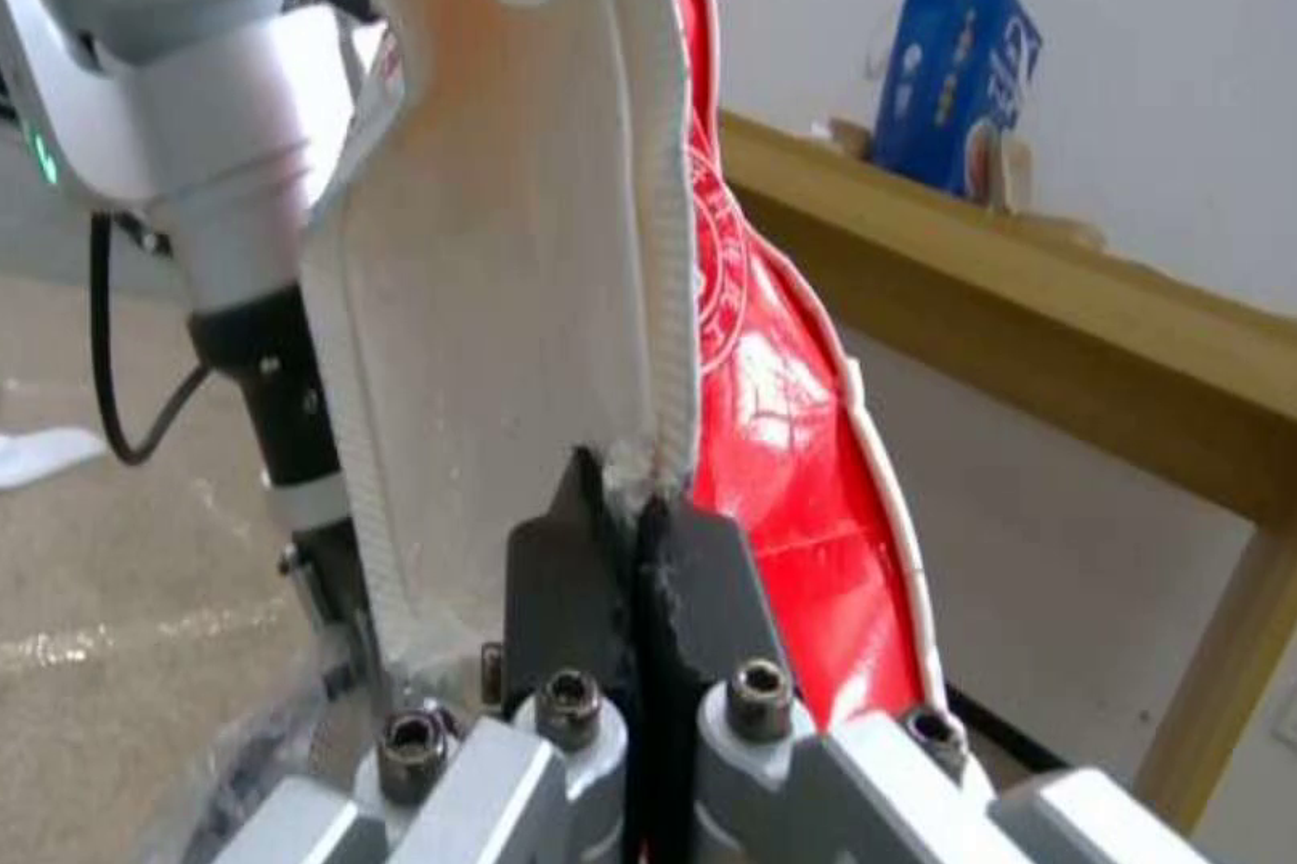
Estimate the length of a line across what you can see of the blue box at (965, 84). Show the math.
Real size ≈ 23.1 cm
Edges: (890, 65), (1022, 100)
Size in the image = √((1022 − 890)² + (100 − 65)²) = 137 px
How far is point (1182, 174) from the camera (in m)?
1.29
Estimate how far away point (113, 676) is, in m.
0.83
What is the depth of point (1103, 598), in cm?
139.4
